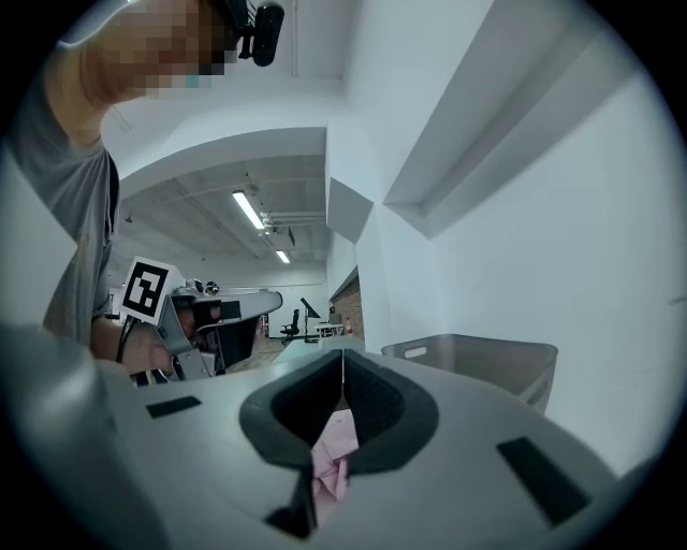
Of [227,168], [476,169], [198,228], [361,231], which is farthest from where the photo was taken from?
[198,228]

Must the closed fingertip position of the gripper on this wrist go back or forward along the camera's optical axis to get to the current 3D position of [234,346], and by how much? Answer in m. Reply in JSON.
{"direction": "forward", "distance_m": 0.083}

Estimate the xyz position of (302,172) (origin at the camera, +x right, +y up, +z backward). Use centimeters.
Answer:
(-56.8, 144.9, -210.5)

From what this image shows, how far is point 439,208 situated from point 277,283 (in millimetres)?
5048

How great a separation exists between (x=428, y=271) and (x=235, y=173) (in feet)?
9.091

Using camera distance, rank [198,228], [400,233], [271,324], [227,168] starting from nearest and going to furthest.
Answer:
1. [400,233]
2. [227,168]
3. [198,228]
4. [271,324]

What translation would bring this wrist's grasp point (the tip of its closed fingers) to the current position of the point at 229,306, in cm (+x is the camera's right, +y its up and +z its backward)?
(-11.8, 1.4, -5.1)

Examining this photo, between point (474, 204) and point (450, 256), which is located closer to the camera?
point (474, 204)

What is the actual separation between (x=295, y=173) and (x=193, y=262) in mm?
5089

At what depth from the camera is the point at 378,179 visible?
0.541 meters

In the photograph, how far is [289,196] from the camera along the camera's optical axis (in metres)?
2.699

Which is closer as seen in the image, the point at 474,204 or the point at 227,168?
the point at 474,204

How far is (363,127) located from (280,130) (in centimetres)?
47.8

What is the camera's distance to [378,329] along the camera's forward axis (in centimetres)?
56.9

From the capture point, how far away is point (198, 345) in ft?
0.489

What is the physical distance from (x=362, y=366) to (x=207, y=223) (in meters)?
4.632

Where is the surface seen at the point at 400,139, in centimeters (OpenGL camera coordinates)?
(16.2, 36.0, -35.1)

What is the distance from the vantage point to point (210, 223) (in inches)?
124.87

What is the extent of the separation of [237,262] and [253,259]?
23.17 inches

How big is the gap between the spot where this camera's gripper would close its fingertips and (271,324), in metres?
5.448

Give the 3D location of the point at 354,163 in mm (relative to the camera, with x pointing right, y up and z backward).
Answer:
(55, 438, -582)

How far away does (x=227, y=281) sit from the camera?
4528 mm

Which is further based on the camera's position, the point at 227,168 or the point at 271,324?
the point at 271,324

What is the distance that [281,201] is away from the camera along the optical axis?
2818 millimetres

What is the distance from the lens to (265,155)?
87.5 cm

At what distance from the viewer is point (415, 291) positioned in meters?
0.478

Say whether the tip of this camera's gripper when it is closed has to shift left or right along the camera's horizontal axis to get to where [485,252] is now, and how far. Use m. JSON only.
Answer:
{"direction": "right", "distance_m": 0.350}
